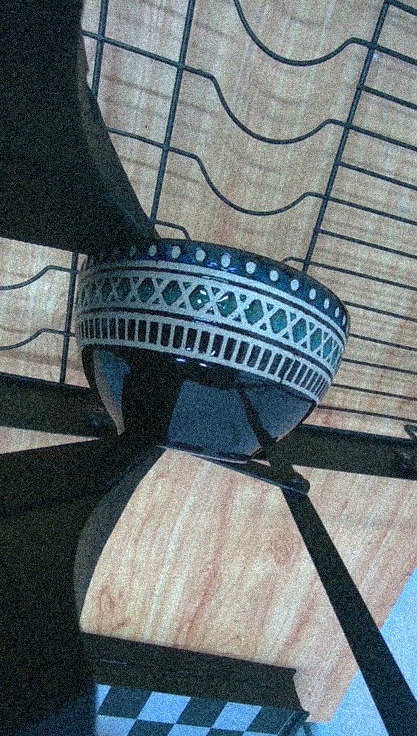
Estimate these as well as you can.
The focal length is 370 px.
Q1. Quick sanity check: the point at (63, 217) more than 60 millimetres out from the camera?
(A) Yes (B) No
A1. A

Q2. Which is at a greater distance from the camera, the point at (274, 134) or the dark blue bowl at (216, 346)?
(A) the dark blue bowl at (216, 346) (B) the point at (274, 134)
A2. B

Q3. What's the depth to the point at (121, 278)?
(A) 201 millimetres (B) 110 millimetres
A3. B

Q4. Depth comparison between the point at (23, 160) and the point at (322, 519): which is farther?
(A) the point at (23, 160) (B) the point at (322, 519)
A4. B

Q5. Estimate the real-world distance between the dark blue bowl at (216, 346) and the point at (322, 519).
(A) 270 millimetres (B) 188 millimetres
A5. A

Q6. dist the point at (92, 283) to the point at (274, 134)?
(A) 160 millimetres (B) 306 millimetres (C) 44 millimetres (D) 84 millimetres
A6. A

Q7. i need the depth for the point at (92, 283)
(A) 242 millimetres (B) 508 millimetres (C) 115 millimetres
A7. C

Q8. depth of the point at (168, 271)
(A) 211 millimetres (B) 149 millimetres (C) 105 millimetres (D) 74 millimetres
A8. C

